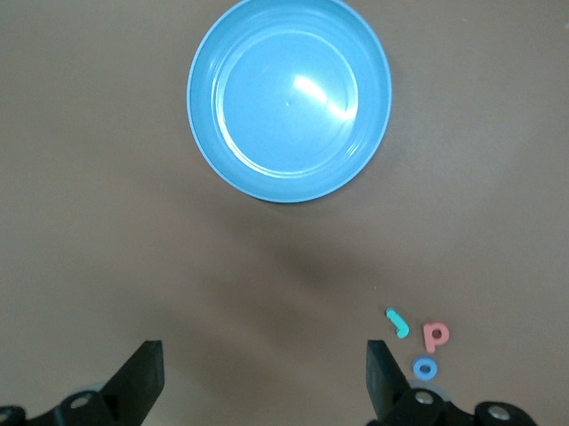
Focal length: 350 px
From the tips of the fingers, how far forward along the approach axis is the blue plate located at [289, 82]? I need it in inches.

approx. 7.9 inches

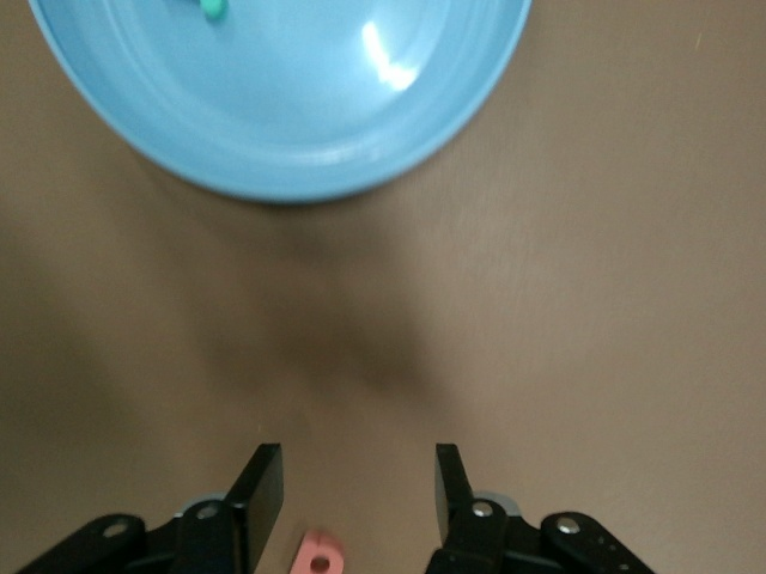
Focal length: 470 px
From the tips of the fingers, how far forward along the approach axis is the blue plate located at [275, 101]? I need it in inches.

approx. 2.1 inches

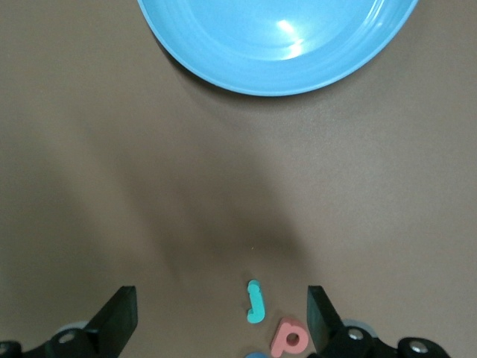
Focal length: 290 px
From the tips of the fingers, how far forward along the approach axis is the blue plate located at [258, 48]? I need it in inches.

approx. 2.4 inches

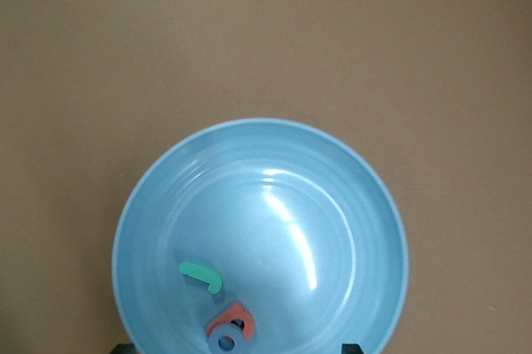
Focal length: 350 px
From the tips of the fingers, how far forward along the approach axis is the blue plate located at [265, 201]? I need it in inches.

approx. 3.9 inches

